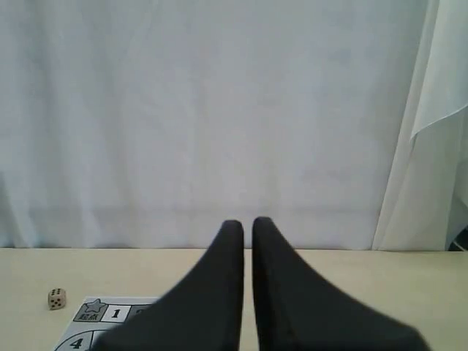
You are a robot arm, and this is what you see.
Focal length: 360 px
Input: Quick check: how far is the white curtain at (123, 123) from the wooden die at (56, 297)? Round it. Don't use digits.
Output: Fifteen inches
